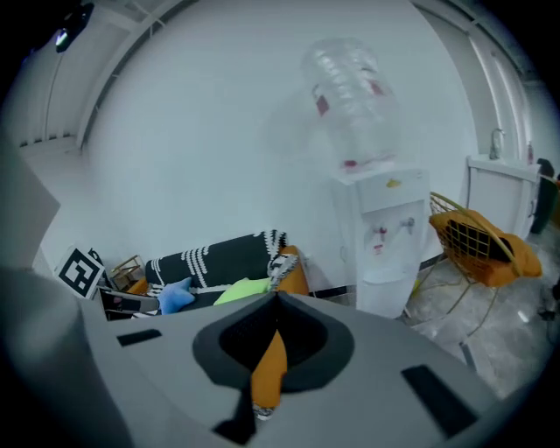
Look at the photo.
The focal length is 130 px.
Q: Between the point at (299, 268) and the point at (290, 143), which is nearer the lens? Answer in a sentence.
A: Out of the point at (290, 143) and the point at (299, 268), closest to the camera is the point at (290, 143).
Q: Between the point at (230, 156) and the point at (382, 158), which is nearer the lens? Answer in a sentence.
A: Out of the point at (382, 158) and the point at (230, 156), closest to the camera is the point at (382, 158).
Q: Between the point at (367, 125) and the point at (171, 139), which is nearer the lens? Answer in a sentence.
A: Out of the point at (171, 139) and the point at (367, 125), closest to the camera is the point at (367, 125).
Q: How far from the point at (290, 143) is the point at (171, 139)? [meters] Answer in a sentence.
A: distance from the point at (171, 139) to the point at (290, 143) is roughly 0.702 m
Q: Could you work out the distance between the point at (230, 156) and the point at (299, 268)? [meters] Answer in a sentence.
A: A straight line from the point at (230, 156) to the point at (299, 268) would be 0.645 m long.
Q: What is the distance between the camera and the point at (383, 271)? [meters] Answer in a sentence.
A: Measured from the camera, the point at (383, 271) is 0.432 m away.
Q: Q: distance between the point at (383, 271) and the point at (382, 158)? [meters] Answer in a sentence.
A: Measured point to point, the point at (383, 271) and the point at (382, 158) are 0.415 m apart.
